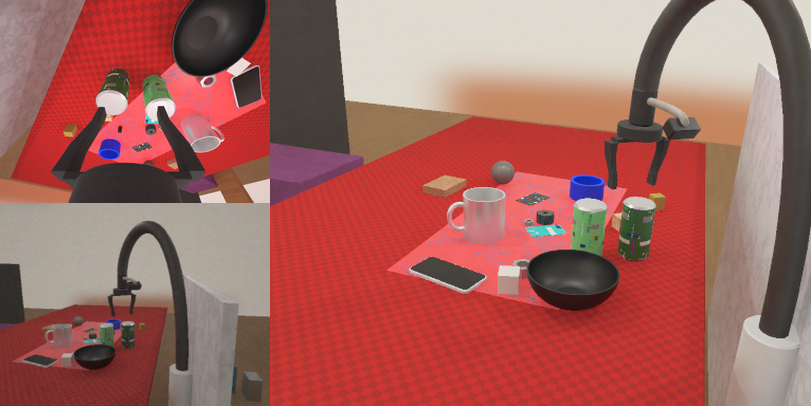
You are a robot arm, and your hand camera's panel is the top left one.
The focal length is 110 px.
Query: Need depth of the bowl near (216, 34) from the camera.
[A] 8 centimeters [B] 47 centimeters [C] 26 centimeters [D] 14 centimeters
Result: [C]
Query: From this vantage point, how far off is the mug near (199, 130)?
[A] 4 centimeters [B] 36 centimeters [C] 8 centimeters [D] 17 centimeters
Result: [B]
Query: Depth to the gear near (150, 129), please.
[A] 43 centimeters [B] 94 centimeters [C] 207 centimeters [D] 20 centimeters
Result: [A]
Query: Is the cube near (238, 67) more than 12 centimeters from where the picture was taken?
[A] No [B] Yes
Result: [B]
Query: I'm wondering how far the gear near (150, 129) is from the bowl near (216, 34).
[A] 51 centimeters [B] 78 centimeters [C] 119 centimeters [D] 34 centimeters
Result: [D]
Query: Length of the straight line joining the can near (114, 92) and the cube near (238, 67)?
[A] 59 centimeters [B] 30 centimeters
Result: [B]
